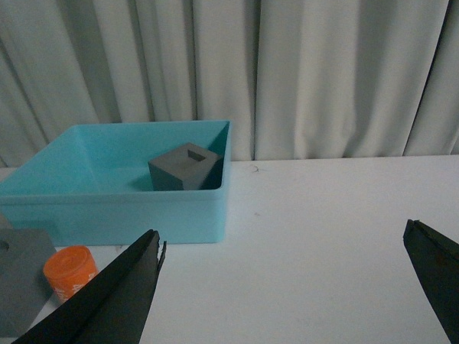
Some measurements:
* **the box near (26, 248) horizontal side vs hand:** left
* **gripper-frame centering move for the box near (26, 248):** left: 26 cm, down: 18 cm
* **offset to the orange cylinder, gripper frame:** left: 19 cm, down: 18 cm, forward: 14 cm
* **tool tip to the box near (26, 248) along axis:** 17 cm
